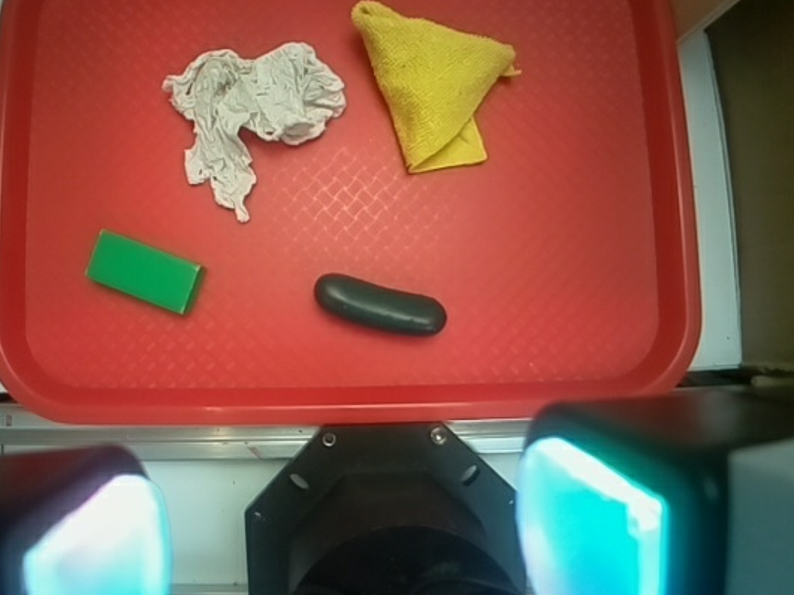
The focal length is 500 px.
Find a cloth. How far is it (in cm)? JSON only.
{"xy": [429, 79], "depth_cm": 25.8}
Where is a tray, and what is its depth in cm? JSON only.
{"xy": [610, 233], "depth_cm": 28.5}
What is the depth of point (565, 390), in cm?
27.7
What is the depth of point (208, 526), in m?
0.277
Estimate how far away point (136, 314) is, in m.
0.279
